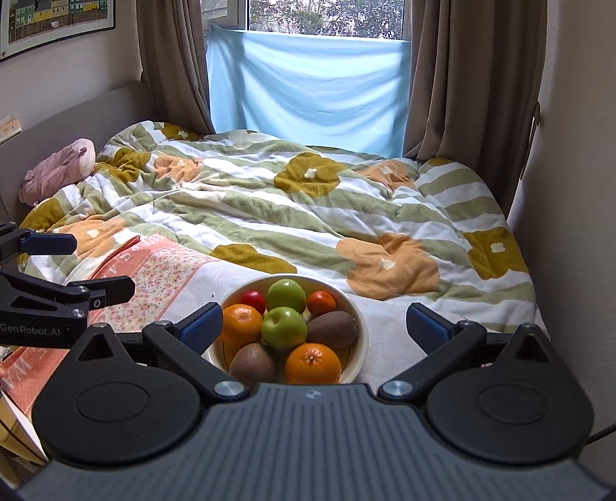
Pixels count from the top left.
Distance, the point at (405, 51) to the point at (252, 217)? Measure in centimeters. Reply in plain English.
That's roughly 108.0 cm.
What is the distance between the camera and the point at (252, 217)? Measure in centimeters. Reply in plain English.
I'd say 89.7 cm.
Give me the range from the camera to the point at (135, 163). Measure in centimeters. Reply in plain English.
105.2 cm or so.
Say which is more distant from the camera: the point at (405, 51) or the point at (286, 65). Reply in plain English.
The point at (286, 65), by depth.
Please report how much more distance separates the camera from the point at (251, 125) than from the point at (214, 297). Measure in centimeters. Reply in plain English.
118.0 cm behind.
